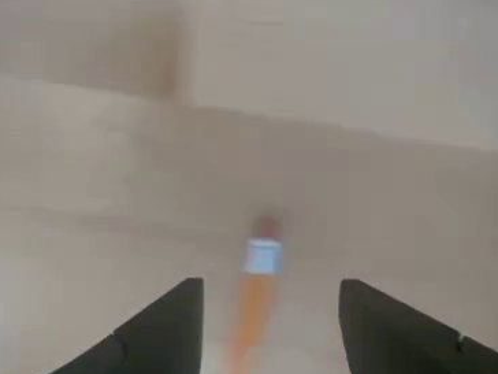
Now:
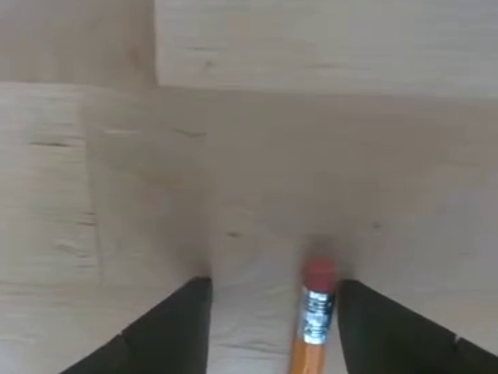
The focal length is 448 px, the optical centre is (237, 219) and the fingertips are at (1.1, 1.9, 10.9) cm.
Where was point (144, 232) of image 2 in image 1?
[151, 189]
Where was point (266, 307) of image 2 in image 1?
[222, 247]
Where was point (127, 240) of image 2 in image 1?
[140, 193]
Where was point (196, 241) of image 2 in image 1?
[181, 199]
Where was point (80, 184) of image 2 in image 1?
[121, 157]
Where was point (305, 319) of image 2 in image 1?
[253, 256]
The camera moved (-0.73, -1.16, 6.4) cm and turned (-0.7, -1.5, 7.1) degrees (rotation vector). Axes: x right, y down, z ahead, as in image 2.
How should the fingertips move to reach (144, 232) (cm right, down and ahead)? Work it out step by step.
Same point in image 1: (151, 189)
Lens distortion: small
Corrected for the turn = (151, 189) rotated by (0.7, 1.5, -7.1) degrees = (160, 194)
Shift in y = 194 − 232 = -38 px
Pixels from centre = 194 − 219 = -25 px
Depth = (focal length × move down − pixels from centre × move ahead) / shift = (448 × (-1.16) − (-25) × 6.4) / (-38) = (-519.68 − (-160)) / (-38) = -359.68 / (-38) = 9.5 cm
Right of the camera = (x − centre x) × depth / focal length = (144 − 237) × 9.5 / 448 = -2.0 cm
Down from the camera = (y − centre y) × depth / focal length = (232 − 219) × 9.5 / 448 = 0.3 cm
From the fingertips = (right, down, depth) − fingertips = (-2.0, 0.3, 9.5) − (1.1, 1.9, 10.9) = (-3.1, -1.6, -1.4) cm
If I closed now, would that point be between the fingertips? no
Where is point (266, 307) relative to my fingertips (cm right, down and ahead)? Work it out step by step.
Same point in image 1: (222, 247)
Lens distortion: small
Corrected for the turn = (222, 247) rotated by (0.7, 1.5, -7.1) degrees = (237, 242)
Shift in y = 242 − 307 = -65 px
Pixels from centre = 242 − 219 = 23 px
Depth = (focal length × move down − pixels from centre × move ahead) / shift = (448 × (-1.16) − 23 × 6.4) / (-65) = (-519.68 − 147.2) / (-65) = -666.88 / (-65) = 10.3 cm
Right of the camera = (x − centre x) × depth / focal length = (266 − 237) × 10.3 / 448 = 0.7 cm
Down from the camera = (y − centre y) × depth / focal length = (307 − 219) × 10.3 / 448 = 2.0 cm
From the fingertips = (right, down, depth) − fingertips = (0.7, 2.0, 10.3) − (1.1, 1.9, 10.9) = (-0.4, 0.1, -0.6) cm
If I closed now, would that point be between the fingertips? yes
